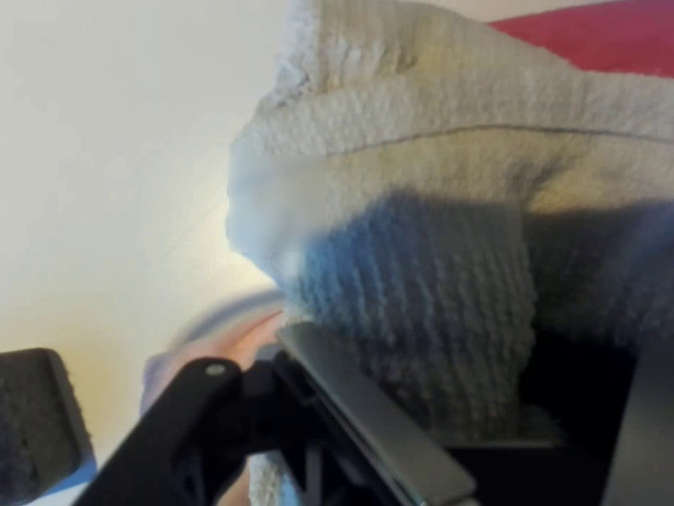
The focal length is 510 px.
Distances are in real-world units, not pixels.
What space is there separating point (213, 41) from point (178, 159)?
0.045 m

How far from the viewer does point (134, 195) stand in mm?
193

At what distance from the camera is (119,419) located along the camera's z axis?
0.199 metres

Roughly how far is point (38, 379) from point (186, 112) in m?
0.113

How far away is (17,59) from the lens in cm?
19.7

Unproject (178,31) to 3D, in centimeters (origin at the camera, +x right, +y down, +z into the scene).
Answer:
(-5.9, -8.2, 19.1)

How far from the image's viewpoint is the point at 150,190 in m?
0.192

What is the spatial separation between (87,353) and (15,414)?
32 millimetres

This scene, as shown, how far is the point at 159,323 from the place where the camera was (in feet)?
0.638

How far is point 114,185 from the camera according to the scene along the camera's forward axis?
0.637 ft

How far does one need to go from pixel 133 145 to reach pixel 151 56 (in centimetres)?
3.4

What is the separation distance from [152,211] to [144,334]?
47 mm

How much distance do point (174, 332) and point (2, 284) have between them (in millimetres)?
75

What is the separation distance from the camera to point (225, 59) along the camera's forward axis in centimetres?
18.9

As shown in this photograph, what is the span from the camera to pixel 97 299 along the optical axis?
197 mm

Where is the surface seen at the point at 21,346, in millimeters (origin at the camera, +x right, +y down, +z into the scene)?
(-126, 37, 201)

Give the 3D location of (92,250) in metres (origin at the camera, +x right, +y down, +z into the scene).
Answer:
(-0.095, -0.001, 0.196)

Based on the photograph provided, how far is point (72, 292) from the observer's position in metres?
0.198
